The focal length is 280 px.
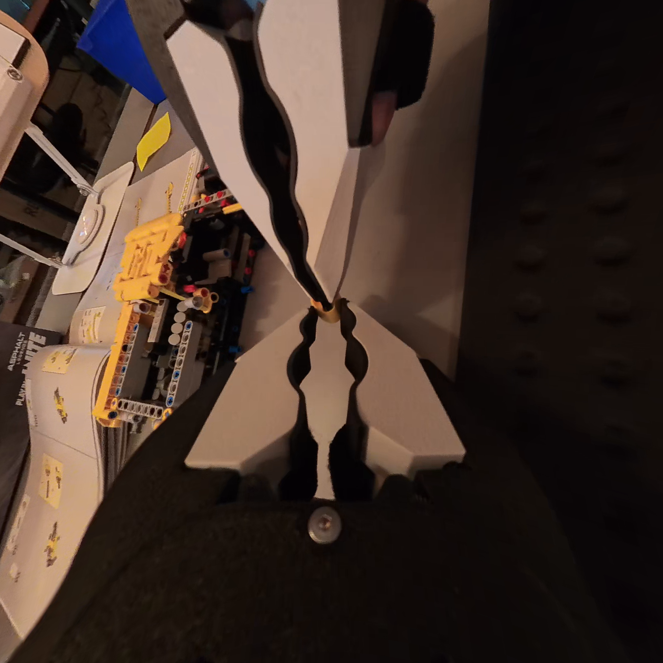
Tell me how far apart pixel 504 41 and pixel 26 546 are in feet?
1.888

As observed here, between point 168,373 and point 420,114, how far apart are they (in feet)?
0.866

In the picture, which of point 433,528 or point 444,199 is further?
point 444,199

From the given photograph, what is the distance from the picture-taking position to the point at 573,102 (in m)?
0.120

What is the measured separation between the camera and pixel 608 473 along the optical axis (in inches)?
3.37

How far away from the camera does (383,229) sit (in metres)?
0.177

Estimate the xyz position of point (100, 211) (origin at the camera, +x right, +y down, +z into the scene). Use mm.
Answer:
(-369, -191, 445)

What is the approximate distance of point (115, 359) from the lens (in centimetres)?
20.8

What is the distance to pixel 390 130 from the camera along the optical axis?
19.6 centimetres

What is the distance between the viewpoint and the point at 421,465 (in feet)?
0.209

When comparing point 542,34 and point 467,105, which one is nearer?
point 542,34

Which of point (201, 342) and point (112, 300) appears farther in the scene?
point (112, 300)

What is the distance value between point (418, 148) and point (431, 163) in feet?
0.056

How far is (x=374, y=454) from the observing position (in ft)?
0.230

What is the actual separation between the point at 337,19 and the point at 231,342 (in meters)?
0.182

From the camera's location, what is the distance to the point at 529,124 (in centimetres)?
12.7

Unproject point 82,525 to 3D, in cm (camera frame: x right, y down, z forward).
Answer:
(-22.1, 17.2, 24.6)

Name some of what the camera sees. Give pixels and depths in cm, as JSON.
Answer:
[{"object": "bench", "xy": [391, 229], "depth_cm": 17.3}]
